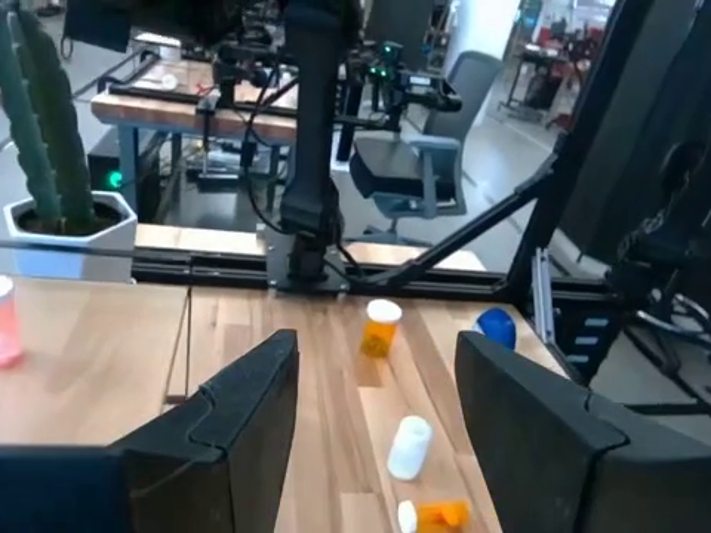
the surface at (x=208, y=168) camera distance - 274 cm
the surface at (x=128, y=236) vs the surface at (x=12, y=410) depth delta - 27 cm
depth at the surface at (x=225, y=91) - 175 cm
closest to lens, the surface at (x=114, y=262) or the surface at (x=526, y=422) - the surface at (x=526, y=422)
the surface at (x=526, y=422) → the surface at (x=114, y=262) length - 57 cm
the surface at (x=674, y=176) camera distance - 245 cm
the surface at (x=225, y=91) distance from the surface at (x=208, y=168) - 107 cm
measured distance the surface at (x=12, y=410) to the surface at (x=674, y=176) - 288 cm
